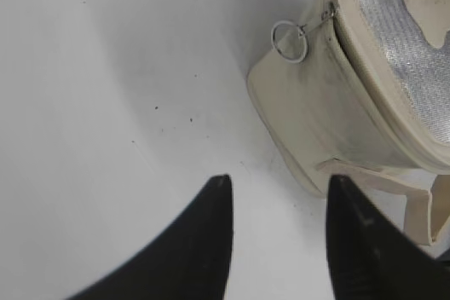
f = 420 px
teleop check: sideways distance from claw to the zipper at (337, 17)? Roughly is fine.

Right by 35 millimetres.

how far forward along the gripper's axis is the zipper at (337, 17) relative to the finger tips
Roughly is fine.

144 millimetres.

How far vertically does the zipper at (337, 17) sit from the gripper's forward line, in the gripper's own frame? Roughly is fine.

Up by 29 millimetres.

